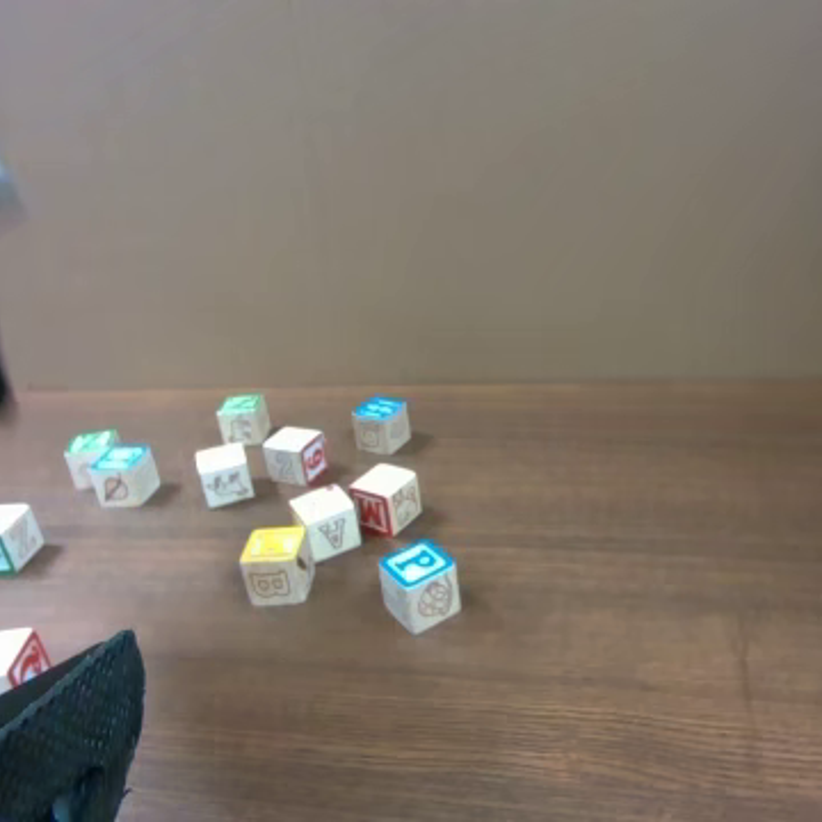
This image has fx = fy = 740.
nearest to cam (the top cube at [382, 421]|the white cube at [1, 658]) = the white cube
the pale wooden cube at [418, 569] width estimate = 3.8 centimetres
